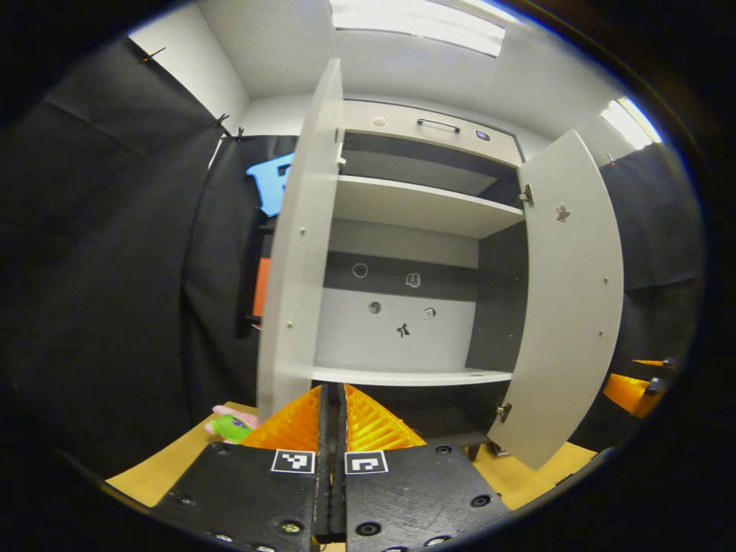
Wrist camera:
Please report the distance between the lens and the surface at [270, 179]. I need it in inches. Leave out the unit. 32.1
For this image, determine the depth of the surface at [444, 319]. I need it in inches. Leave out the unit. 27.0
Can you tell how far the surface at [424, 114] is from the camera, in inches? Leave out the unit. 18.2
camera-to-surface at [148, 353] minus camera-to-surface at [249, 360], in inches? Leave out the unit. -8.9
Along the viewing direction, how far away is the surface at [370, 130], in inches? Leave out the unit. 17.2
